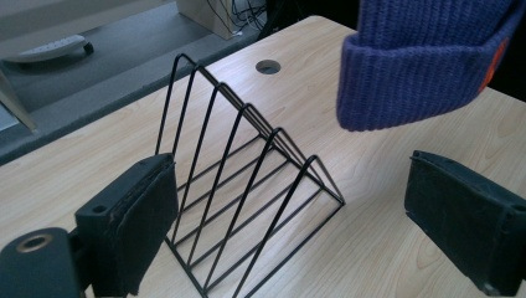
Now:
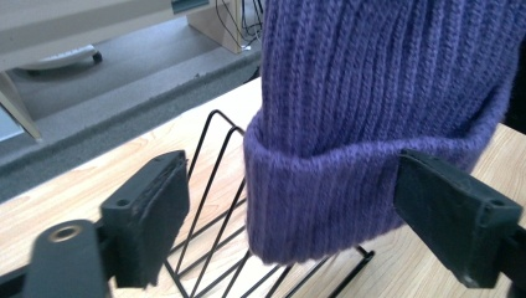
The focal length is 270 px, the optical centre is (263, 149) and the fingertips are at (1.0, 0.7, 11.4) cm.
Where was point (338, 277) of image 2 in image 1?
[314, 220]
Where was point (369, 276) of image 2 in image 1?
[342, 220]
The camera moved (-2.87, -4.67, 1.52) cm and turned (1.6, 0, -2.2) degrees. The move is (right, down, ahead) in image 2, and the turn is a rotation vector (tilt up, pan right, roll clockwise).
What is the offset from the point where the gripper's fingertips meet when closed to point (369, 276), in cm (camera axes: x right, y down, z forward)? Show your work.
In image 1: (342, 220)
Lens distortion: small
Corrected for the turn = (342, 220) rotated by (-1.6, 0, 2.2) degrees = (340, 231)
Parallax in y = 231 - 276 = -45 px
Pixels from centre = 231 - 149 = 82 px
Depth = (focal length * move down - pixels from centre * move ahead) / parallax = (270 * (-4.67) - 82 * 1.52) / (-45) = (-1260.9 - 124.64) / (-45) = -1385.54 / (-45) = 30.8 cm
Right of the camera ≈ 12.1 cm
Down from the camera ≈ 14.6 cm
Offset = (right, down, depth) - fingertips = (12.1, 14.6, 30.8) - (1.0, 0.7, 11.4) = (11.1, 13.9, 19.4) cm
Would closing now pinch that exact spot? no
